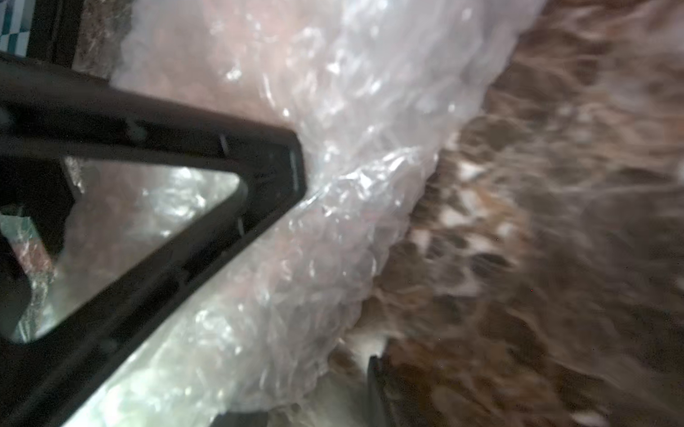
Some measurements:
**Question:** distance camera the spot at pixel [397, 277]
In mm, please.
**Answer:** approx. 96 mm

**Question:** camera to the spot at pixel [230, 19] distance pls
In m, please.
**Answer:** approx. 0.068 m

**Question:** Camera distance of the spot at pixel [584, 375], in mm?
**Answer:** approx. 77 mm

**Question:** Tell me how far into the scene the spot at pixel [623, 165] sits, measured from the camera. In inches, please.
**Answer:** approx. 3.0 in

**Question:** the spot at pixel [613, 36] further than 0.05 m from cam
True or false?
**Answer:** true

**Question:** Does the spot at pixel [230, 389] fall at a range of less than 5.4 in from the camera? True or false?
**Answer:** true

